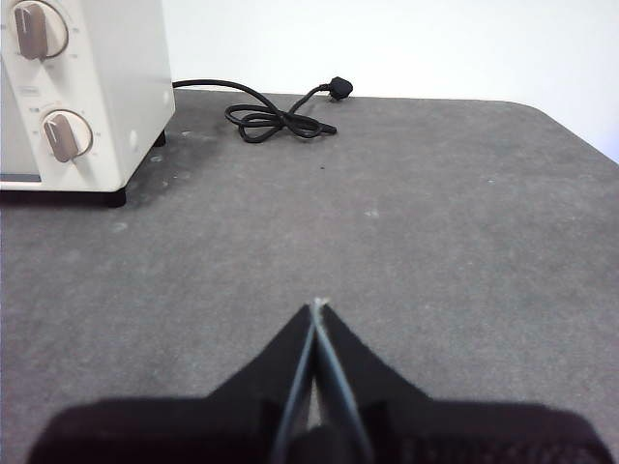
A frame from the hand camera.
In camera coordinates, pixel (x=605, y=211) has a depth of 17.8 inches.
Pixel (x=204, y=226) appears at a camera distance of 15.1 inches.
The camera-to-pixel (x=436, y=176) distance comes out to 19.6 inches.
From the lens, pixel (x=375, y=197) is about 17.7 inches away.
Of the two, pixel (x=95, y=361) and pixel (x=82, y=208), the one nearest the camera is pixel (x=95, y=361).
